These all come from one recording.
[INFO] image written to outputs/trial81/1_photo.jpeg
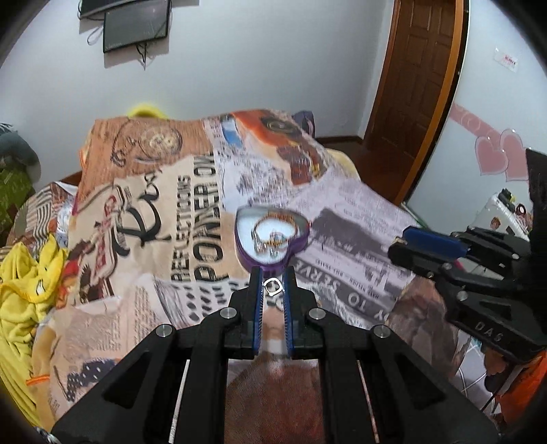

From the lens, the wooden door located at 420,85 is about 117.0 cm away.
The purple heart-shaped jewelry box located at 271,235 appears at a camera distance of 26.8 cm.
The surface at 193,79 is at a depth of 101.8 cm.
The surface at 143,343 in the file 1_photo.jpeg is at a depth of 5.5 cm.
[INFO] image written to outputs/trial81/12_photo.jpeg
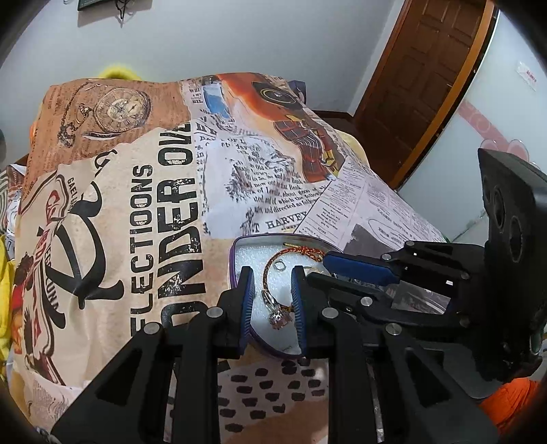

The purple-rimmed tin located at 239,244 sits 16.0 cm from the camera.
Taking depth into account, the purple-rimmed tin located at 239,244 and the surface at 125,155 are 16.6 cm apart.
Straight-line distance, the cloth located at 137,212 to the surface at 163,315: 10.1 cm.
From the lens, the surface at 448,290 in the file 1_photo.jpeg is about 8.3 cm away.
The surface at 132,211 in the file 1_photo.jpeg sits 26.0 cm from the camera.
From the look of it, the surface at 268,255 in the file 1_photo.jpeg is 24.3 cm from the camera.
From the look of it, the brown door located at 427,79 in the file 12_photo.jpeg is 103.0 cm from the camera.
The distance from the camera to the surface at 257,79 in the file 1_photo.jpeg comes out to 120.6 cm.
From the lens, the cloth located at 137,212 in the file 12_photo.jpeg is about 16.7 cm away.
